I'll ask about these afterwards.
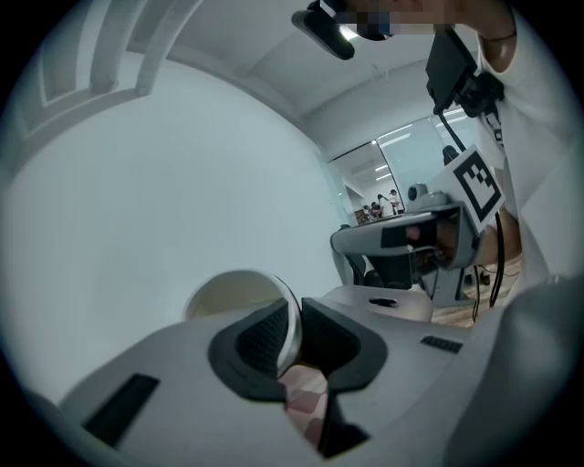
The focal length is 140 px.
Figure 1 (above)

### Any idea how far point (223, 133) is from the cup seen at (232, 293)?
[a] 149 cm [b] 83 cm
b

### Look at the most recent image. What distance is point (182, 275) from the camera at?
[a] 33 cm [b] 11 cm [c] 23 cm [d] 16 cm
a

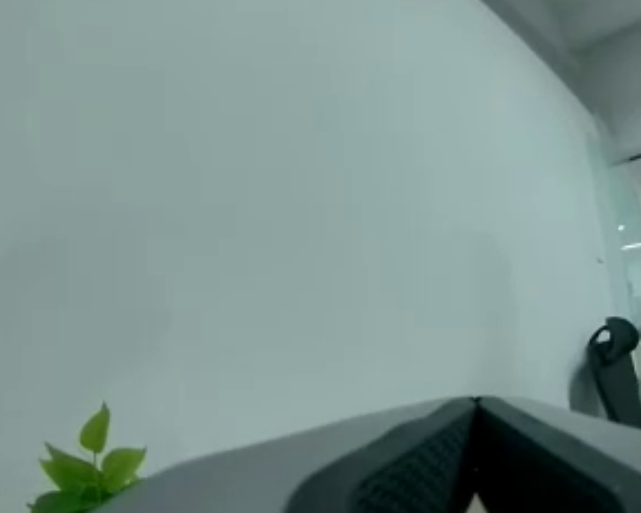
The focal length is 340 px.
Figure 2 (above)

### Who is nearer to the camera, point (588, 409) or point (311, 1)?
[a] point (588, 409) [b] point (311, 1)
b

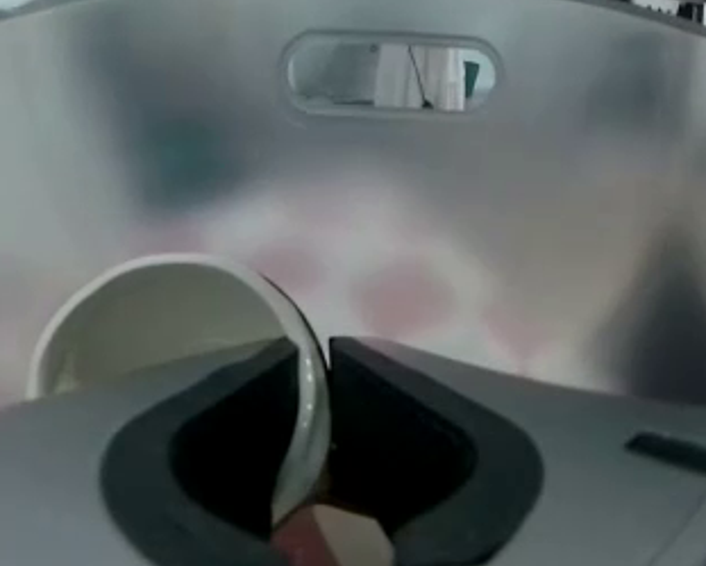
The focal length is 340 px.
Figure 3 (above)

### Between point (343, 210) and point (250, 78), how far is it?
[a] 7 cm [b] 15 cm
a

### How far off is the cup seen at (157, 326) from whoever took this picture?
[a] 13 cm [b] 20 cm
a

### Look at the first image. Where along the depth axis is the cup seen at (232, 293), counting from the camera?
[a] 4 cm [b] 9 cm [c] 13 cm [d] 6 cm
c

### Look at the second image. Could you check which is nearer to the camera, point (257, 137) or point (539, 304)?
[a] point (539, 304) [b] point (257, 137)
b

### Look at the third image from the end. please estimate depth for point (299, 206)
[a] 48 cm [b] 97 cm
b

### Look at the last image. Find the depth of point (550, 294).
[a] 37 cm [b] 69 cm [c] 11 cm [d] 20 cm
d

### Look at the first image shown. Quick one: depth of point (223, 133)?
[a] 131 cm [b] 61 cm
b

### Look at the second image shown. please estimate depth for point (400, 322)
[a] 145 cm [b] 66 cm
b

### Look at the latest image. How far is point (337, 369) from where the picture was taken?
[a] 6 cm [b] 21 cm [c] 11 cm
c

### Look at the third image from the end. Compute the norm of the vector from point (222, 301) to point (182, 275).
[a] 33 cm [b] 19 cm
a

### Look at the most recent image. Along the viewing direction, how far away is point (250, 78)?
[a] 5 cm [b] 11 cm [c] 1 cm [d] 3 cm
b

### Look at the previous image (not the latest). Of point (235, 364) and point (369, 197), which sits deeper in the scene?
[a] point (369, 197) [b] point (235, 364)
a

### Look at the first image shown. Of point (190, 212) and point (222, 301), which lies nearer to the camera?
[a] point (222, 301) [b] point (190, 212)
a

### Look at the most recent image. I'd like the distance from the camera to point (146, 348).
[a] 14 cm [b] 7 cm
a

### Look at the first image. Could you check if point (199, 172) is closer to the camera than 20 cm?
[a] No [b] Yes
a

